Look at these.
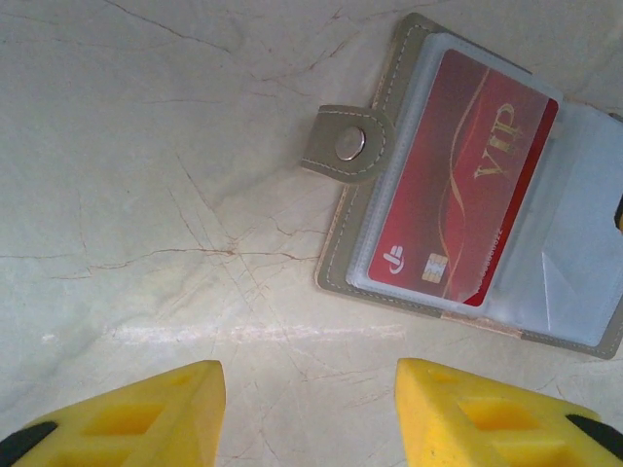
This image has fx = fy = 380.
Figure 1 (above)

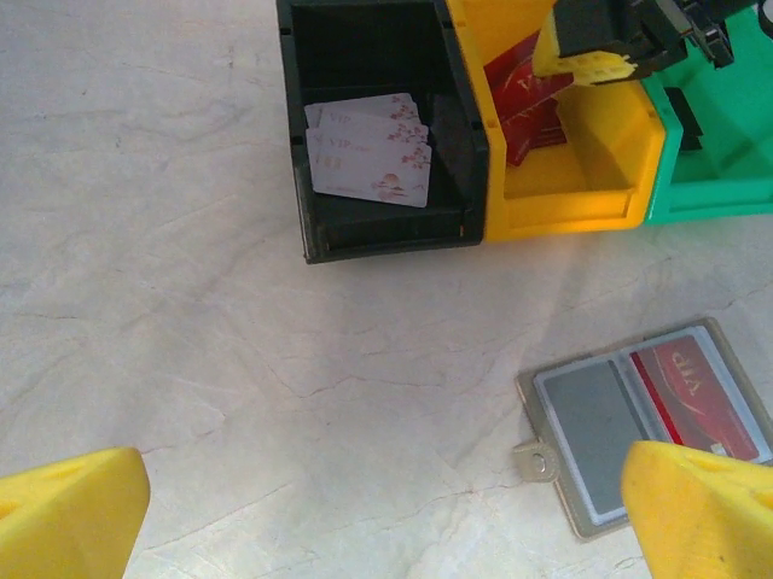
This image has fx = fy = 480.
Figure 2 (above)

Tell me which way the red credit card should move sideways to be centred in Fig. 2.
left

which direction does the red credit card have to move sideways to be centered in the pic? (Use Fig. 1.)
left

